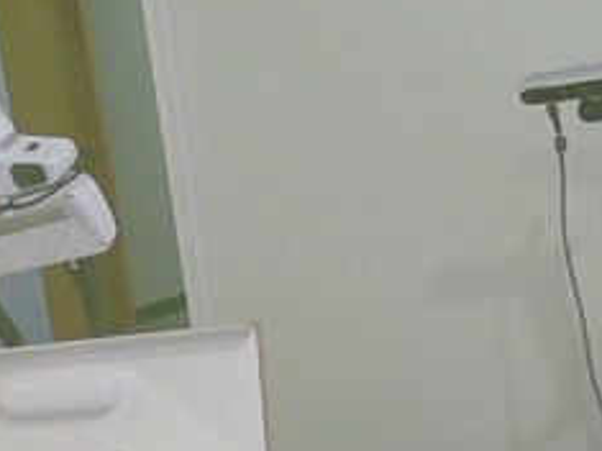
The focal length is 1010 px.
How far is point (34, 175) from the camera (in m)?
0.899
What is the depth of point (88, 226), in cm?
93.4
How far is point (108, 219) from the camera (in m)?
0.943
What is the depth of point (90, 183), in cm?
93.3
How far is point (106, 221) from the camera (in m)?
0.937
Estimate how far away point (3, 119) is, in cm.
90.8
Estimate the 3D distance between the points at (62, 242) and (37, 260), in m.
0.034
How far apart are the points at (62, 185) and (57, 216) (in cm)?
3.7
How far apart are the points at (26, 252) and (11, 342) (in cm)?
10.9
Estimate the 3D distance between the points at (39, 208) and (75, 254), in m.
0.053
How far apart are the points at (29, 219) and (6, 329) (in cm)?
12.9
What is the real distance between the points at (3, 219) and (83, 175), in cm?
8.6
